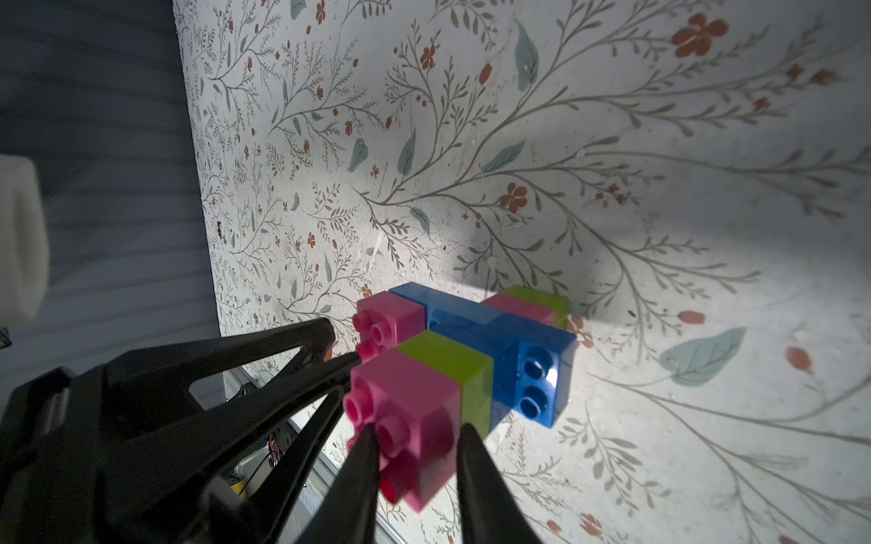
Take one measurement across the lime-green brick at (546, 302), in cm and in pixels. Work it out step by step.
Actual size ≈ 3.0 cm
Edges: (518, 285), (567, 315)
Size in the image = sqrt((567 - 518)^2 + (315 - 285)^2) = 57 px
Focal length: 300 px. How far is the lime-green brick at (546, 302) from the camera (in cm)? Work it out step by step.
Depth = focal length * actual size / size in the image = 300 * 3.0 / 57 = 15.8 cm
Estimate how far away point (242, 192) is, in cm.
46.4
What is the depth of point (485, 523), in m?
0.06
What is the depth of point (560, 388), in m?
0.12
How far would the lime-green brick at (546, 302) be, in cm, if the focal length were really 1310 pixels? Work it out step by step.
Depth = focal length * actual size / size in the image = 1310 * 3.0 / 57 = 68.9 cm
